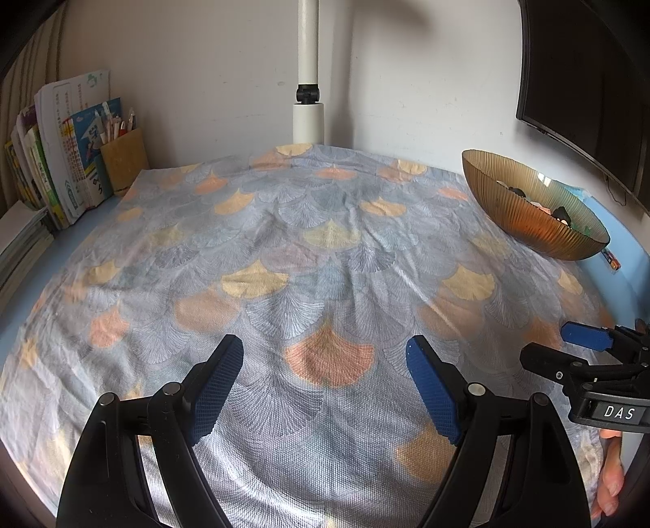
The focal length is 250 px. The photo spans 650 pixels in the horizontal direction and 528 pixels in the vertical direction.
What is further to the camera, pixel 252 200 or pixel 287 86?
pixel 287 86

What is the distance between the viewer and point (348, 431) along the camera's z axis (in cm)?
11.3

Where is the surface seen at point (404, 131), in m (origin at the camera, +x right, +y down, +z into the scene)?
(0.147, -0.249, 0.376)

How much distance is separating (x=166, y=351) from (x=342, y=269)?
0.495 feet

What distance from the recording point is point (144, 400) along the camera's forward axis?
0.061m

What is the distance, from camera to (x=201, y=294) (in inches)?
7.19

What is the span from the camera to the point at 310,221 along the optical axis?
258 mm

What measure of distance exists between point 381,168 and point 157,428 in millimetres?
384

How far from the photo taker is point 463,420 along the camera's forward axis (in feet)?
0.194

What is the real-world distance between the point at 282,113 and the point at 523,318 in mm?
444

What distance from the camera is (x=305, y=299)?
0.182 metres

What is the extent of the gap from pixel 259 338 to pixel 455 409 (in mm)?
125

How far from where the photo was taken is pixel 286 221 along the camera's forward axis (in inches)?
10.02

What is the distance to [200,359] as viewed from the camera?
0.141 meters

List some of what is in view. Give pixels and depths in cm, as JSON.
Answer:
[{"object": "pen cup", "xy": [124, 161], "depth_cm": 33.0}]

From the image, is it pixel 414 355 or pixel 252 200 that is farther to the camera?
pixel 252 200

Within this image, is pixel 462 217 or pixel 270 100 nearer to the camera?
pixel 462 217

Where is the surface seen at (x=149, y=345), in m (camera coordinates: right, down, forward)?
(-0.124, 0.053, 0.143)
